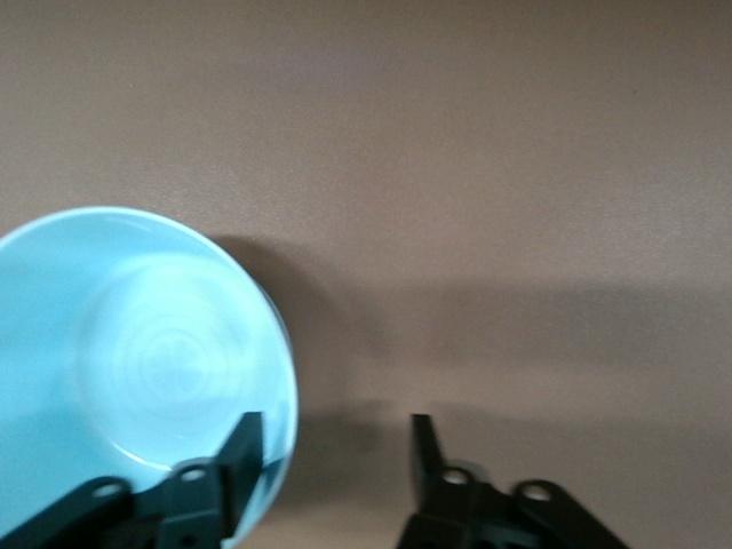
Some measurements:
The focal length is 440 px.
> Does the blue bowl at 138,343 sit on the left-hand side of the gripper in this picture?
[A] No
[B] Yes
B
> how far forward along the tool axis is the blue bowl at 138,343 relative to the finger tips
0.7 inches
> The blue bowl at 138,343 - up or down from the gripper's centerline in the wrist image?
[A] up
[B] down
A
